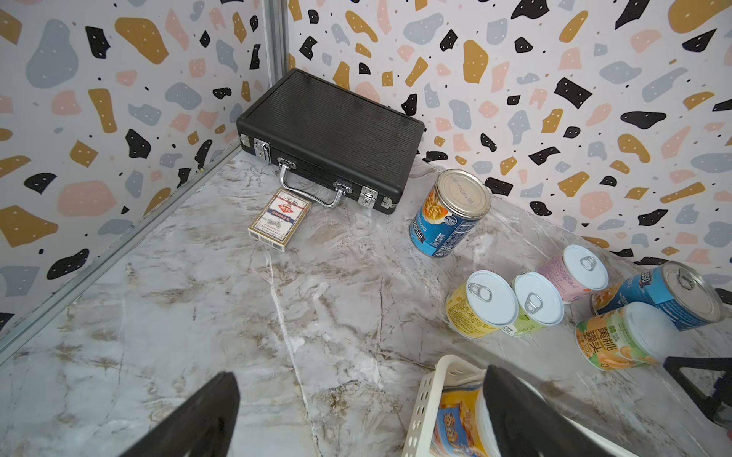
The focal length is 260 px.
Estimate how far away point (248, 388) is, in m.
0.293
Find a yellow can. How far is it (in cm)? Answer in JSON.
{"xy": [481, 305], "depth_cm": 33.8}
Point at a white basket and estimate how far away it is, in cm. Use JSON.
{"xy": [453, 372], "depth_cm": 28.0}
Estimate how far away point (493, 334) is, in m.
0.386
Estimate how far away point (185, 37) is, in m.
0.369
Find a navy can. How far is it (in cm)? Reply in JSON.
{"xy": [456, 205], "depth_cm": 35.1}
